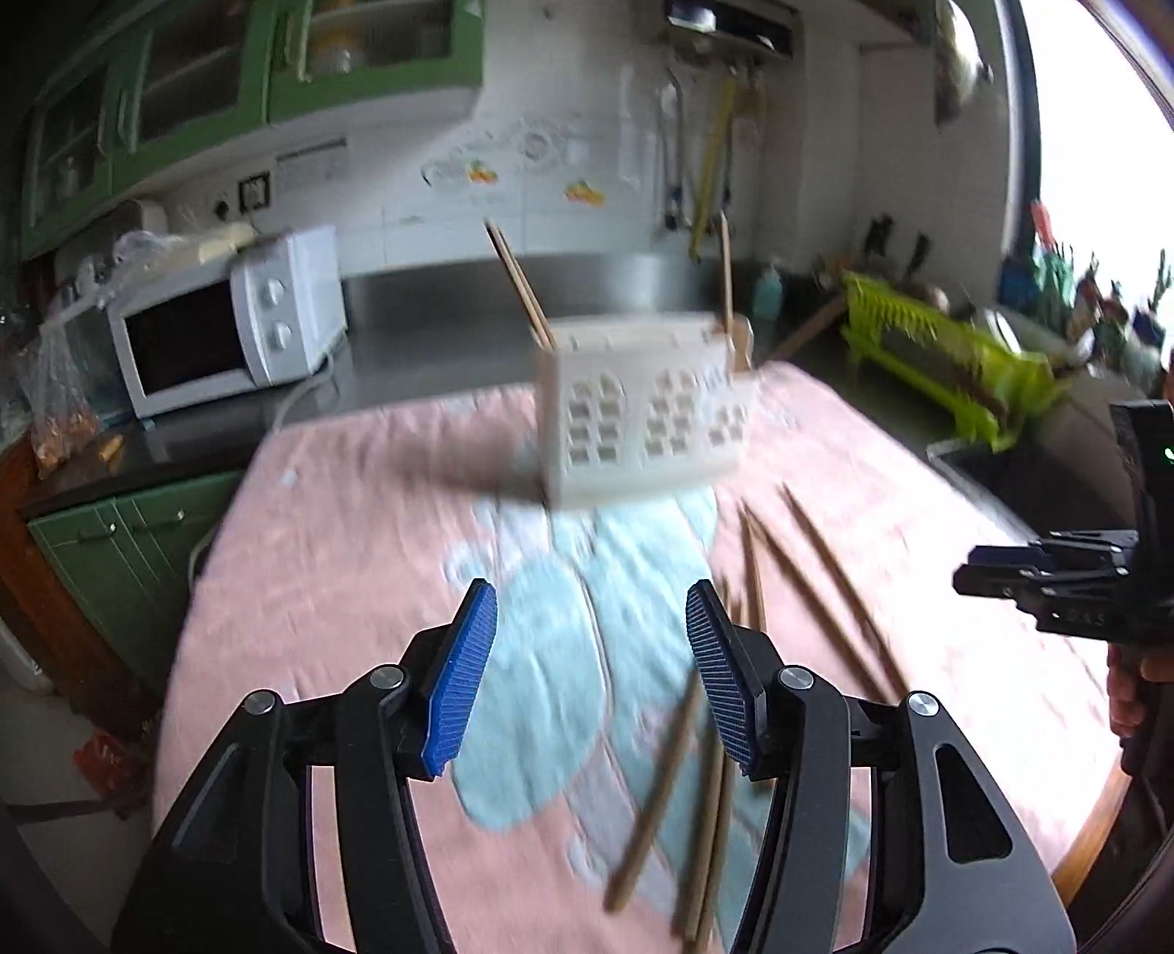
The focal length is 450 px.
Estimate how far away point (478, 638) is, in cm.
9.9
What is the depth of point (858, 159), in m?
0.86
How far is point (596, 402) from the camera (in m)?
0.33
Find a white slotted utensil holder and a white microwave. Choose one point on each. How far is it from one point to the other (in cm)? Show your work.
White slotted utensil holder: pixel (646, 410), depth ≈ 33.9 cm
White microwave: pixel (228, 329), depth ≈ 53.3 cm
Gap in the image plane ≈ 66.0 cm
Depth gap = 53.3 − 33.9 = 19.4 cm
Straight-line distance = √(gap in the image plane² + depth gap²) = √(66.0² + 19.4²) = 68.8 cm
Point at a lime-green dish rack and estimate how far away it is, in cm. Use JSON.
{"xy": [946, 366], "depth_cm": 56.9}
